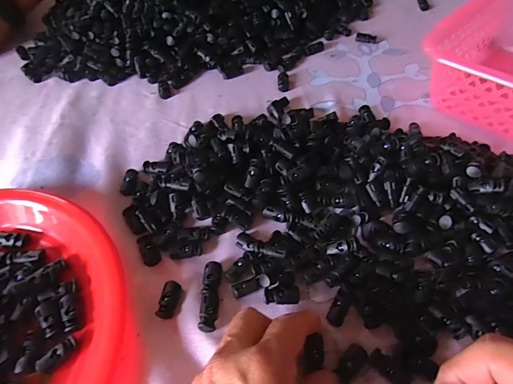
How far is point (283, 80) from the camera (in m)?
0.424
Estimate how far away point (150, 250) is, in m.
0.290
